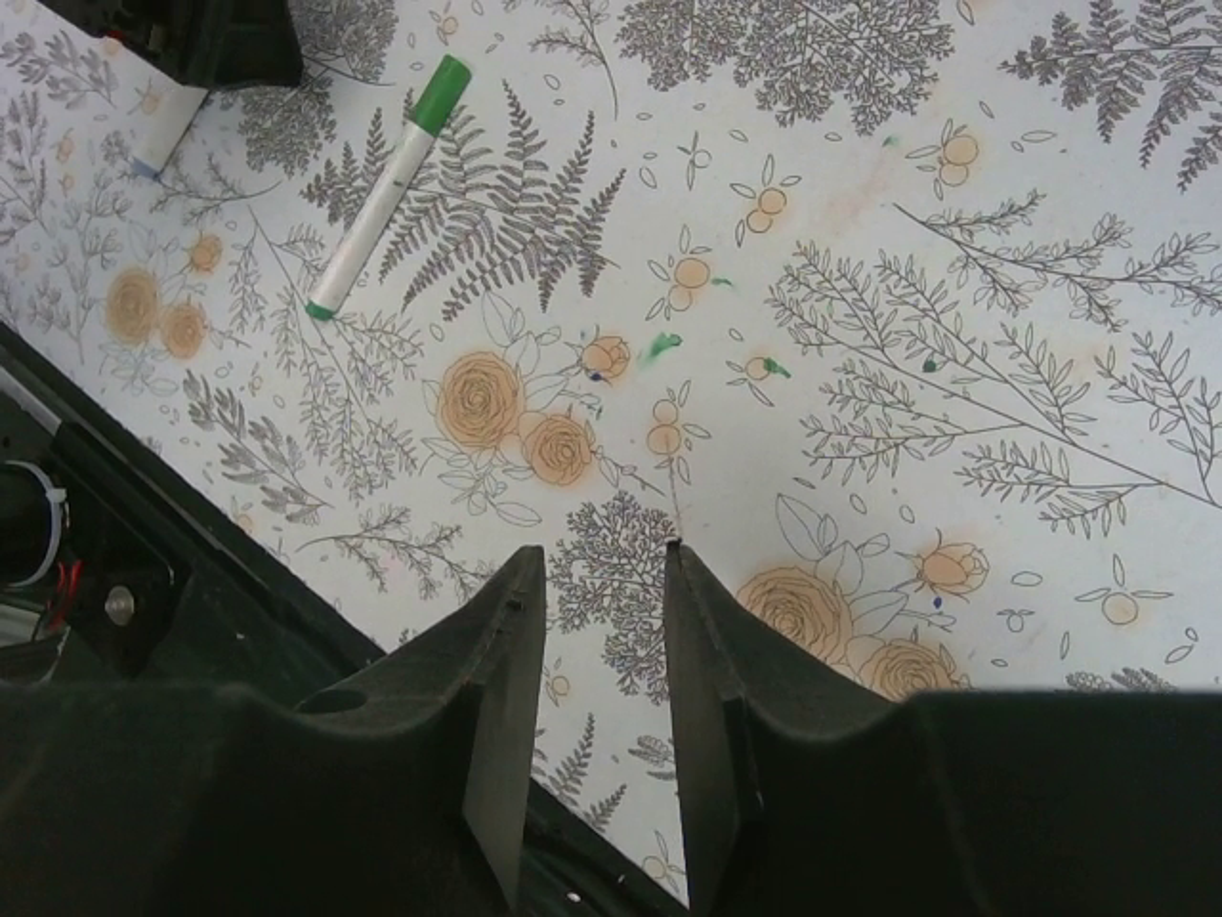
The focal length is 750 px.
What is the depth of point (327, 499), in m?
0.331
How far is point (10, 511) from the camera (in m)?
0.356
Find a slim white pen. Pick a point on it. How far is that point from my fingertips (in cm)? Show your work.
Where the fingertips would meet: pixel (604, 563), depth: about 14.9 cm
Slim white pen: pixel (451, 77), depth: about 30.2 cm
Forward = object depth - fingertip depth = 30.2 - 14.9 = 15.3 cm
Right of the fingertips: about -6.4 cm
Down from the fingertips: about -17.7 cm
Distance = sqrt(forward^2 + right^2 + down^2) = sqrt(15.3^2 + (-6.4)^2 + (-17.7)^2) = 24.3 cm
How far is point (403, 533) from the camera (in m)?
0.315
